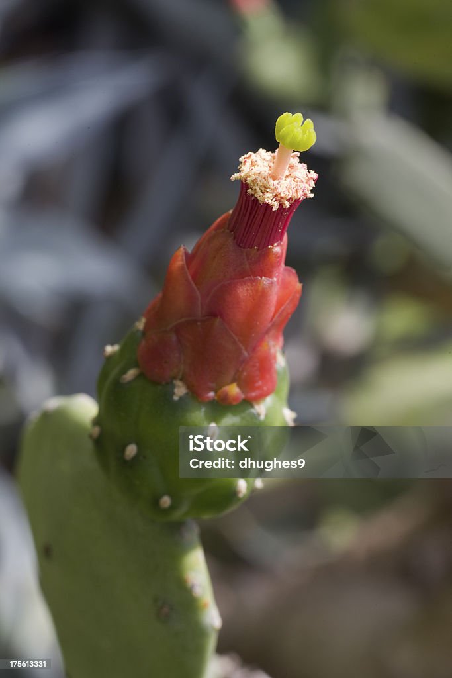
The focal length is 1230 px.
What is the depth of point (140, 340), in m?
0.18
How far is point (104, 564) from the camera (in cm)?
20.1
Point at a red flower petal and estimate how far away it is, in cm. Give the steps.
Pixel: (208, 355)
Edge pixels: (203, 318), (213, 398)
Apparent size = √((213 − 203)² + (398 − 318)²) = 81 px
Real size ≈ 1.2 cm
Depth = focal length × real size / apparent size = 1230 × 1.2 / 81 = 18.2 cm
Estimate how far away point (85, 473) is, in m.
0.20
